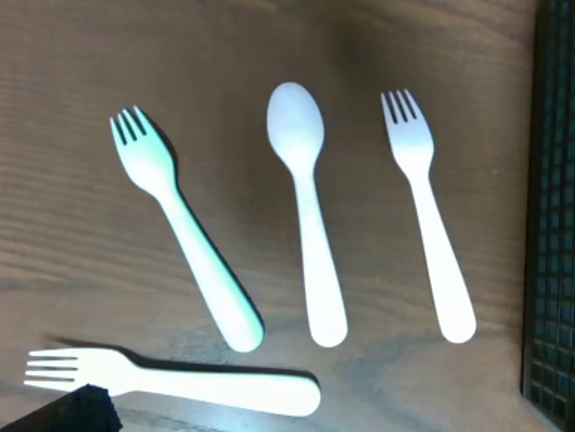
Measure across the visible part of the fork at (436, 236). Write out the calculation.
True size: about 15.9 cm
Endpoints: (397, 91), (465, 339)
Size in pixels = sqrt((465 - 397)^2 + (339 - 91)^2) = 257 px
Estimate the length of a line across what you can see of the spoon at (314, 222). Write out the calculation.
True size: about 16.0 cm
Endpoints: (286, 82), (338, 342)
Size in pixels = sqrt((338 - 286)^2 + (342 - 82)^2) = 265 px
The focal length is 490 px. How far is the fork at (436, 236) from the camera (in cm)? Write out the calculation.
Depth = focal length * true size / size in pixels = 490 * 15.9 / 257 = 30.3 cm
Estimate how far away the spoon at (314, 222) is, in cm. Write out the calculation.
Depth = focal length * true size / size in pixels = 490 * 16.0 / 265 = 29.6 cm
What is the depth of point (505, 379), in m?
0.298
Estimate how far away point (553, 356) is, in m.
0.261
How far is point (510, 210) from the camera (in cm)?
30.4
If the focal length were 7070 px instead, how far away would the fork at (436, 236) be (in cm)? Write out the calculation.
Depth = focal length * true size / size in pixels = 7070 * 15.9 / 257 = 437.4 cm
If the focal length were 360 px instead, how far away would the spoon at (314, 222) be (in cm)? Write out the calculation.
Depth = focal length * true size / size in pixels = 360 * 16.0 / 265 = 21.7 cm
